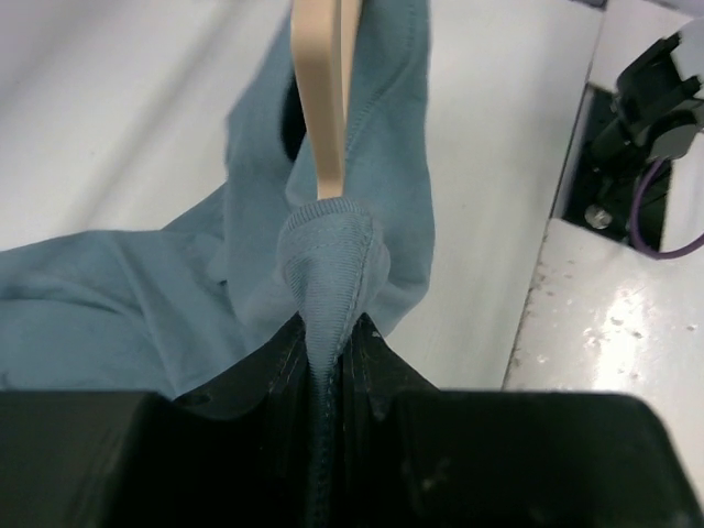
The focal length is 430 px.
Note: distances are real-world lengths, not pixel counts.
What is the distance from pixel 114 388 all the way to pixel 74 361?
1.73 inches

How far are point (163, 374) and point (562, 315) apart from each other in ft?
1.27

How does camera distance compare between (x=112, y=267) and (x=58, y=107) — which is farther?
(x=58, y=107)

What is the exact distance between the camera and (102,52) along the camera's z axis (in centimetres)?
50.0

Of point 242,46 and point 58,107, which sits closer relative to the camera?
point 58,107

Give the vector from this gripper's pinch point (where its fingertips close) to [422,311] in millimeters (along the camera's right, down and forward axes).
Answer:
(81, 24, 282)

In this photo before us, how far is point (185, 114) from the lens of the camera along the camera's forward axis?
481 mm

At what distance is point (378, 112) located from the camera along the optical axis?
176 millimetres

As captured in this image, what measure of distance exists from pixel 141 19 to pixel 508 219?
500 mm

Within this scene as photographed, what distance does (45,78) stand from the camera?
48.2 cm

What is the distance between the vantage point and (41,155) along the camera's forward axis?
451mm

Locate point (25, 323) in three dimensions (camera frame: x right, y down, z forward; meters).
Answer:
(-0.281, 0.047, 0.371)

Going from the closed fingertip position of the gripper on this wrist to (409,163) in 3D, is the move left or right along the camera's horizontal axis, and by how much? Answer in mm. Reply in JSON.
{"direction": "right", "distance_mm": 33}

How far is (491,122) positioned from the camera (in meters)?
0.51

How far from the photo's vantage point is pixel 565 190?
48.8 cm

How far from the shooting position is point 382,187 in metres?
0.18

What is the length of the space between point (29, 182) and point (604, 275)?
614 mm

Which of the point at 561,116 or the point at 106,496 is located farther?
the point at 561,116

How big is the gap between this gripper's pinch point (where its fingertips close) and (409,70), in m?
0.10

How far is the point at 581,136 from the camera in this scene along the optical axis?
511 mm

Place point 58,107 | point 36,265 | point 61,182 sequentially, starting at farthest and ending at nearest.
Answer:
point 58,107 > point 61,182 > point 36,265

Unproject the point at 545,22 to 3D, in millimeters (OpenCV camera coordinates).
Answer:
(265, -334, 571)

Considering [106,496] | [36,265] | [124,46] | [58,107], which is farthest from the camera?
[124,46]

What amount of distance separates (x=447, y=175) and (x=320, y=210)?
39.3 cm

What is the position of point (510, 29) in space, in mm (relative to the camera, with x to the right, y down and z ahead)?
(216, -319, 563)

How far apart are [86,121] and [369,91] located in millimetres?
432

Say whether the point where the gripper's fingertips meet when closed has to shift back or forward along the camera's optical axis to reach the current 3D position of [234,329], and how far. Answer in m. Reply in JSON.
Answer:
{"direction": "forward", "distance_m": 0.236}
